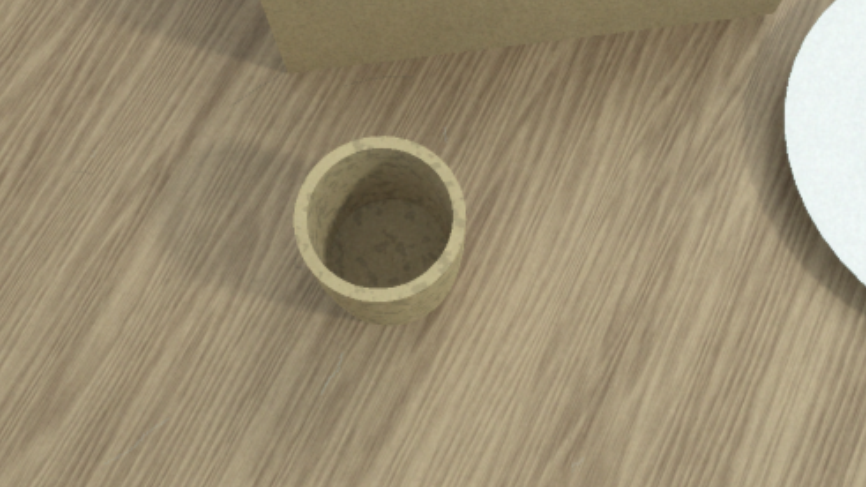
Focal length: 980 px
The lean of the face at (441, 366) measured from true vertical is 90 degrees.
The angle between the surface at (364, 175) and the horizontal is 88 degrees.
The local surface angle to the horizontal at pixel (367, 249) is 0 degrees.
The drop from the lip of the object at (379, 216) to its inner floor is 4.5 cm.
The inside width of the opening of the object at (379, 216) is 4.2 cm.
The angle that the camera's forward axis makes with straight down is 15 degrees.
